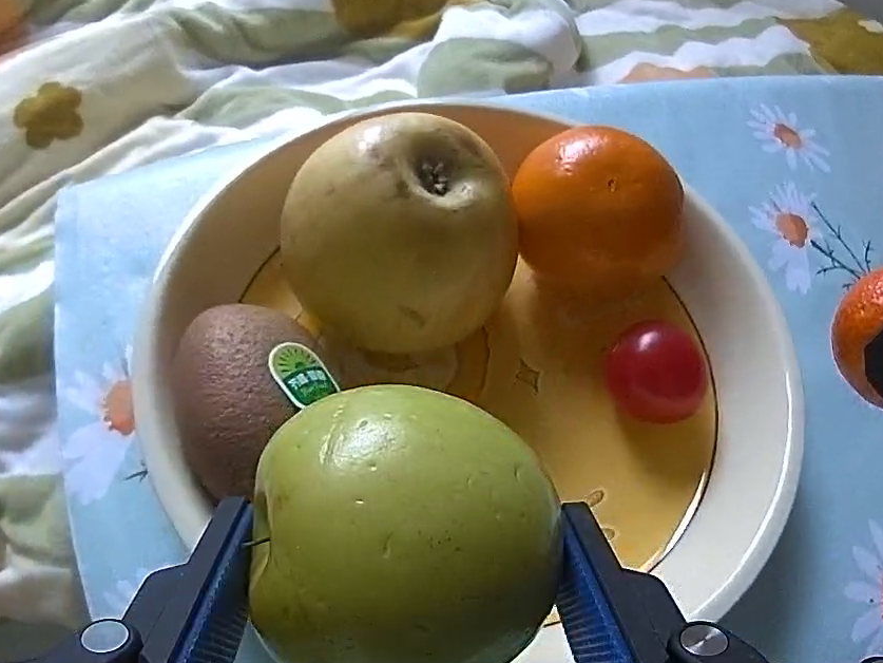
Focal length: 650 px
Q: In image pixels, stepping by dx = x of the green apple located at (405,540) minus x of the cherry tomato located at (654,372) moves you which way, left or right? Answer in JSON.
A: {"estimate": "left"}
Q: In a horizontally flipped copy of this photo, which side of the green apple located at (405,540) would the orange located at (596,208) be on: right or left? Answer in JSON.
A: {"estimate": "left"}
Q: If the arm slides the kiwi located at (228,389) to the right in the image, does that move it toward or away from the orange located at (596,208)? Answer in JSON.
A: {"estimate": "toward"}
Q: Making a collage where they overlap and the real depth order is kept, which of the green apple located at (405,540) or the kiwi located at (228,389) goes behind? Answer in JSON.
A: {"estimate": "the kiwi"}
Q: If the kiwi located at (228,389) gets towed away from the middle of the image, which side goes first, right or left? Answer in JSON.
A: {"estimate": "left"}
